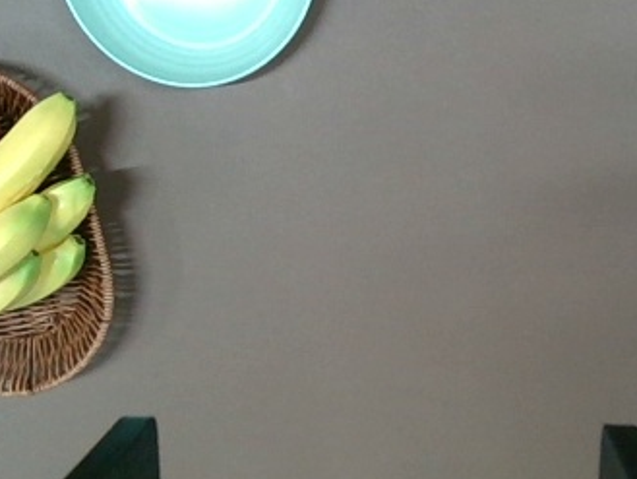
How far away from the viewer does the point at column 28, row 57 sit? In inches, please. Number only.
24.6
How far away from the viewer does the point at column 606, row 255 sit? In inches, please. Number only.
23.3
Where along the depth axis is the point at column 333, row 445, counting from the camera? In inches, please. Number only.
26.8
Find the distance between the point at column 20, row 37 and the camera. In inches, please. Number only.
24.5
What's the distance to the point at column 30, row 196 from the camera position? In inches, please. Number only.
22.8
Where along the depth axis is the point at column 60, row 14, counting from the camera? In inches, please. Number only.
24.1
